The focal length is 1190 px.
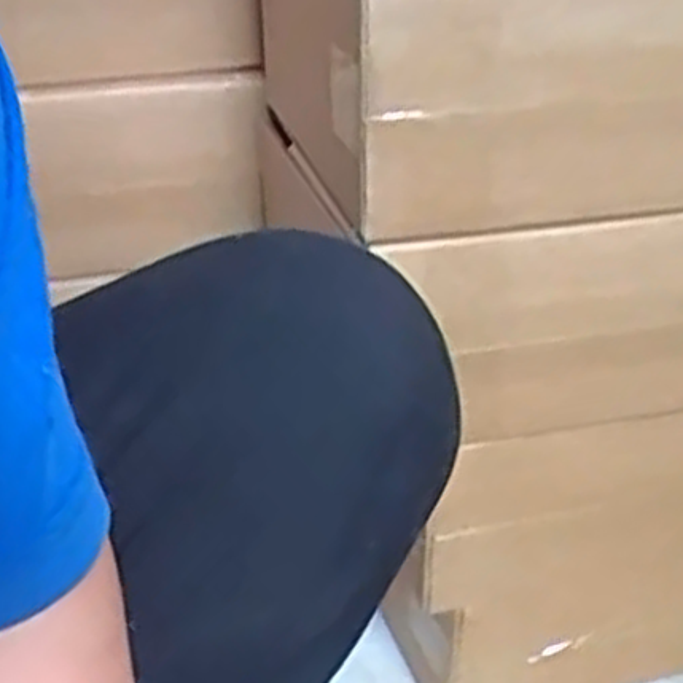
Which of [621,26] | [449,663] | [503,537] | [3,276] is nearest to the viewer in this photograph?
[3,276]

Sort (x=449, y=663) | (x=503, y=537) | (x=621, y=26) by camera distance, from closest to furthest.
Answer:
(x=621, y=26) < (x=503, y=537) < (x=449, y=663)

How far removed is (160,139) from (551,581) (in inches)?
14.98

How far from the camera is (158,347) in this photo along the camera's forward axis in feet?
1.44

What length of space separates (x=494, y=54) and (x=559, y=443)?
218 millimetres

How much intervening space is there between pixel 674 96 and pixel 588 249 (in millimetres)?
84

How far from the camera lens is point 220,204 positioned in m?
0.79

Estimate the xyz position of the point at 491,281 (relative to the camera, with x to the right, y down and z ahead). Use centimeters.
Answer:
(7.6, -3.1, 60.8)

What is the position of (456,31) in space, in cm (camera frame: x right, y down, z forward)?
(5.3, -14.2, 55.4)

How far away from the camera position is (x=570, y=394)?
25.12 inches

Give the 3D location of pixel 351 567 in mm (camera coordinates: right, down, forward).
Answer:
(4, 83, 432)

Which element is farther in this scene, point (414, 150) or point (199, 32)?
point (199, 32)

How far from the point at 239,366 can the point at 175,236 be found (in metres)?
0.37

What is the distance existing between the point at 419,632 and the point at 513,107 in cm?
36.2

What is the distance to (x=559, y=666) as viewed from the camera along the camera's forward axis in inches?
30.80

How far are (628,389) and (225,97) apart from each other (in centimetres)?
32.5

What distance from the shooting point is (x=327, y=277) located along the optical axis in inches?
17.67

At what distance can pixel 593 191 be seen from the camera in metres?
0.59

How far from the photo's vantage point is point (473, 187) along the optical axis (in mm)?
596

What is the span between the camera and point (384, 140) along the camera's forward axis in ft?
1.90

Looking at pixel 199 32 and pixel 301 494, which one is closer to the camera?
pixel 301 494

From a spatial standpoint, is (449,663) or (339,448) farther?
(449,663)

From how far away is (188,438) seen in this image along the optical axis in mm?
426
